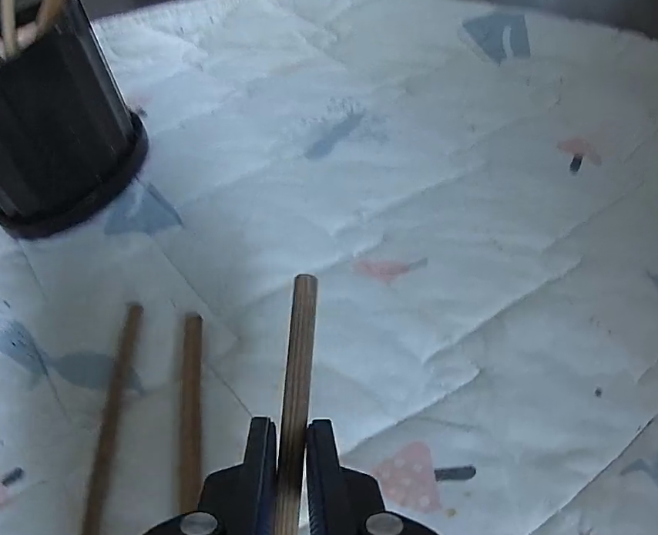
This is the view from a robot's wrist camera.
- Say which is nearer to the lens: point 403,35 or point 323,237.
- point 323,237
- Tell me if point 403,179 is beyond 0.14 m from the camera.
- yes
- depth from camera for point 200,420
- 0.17 m
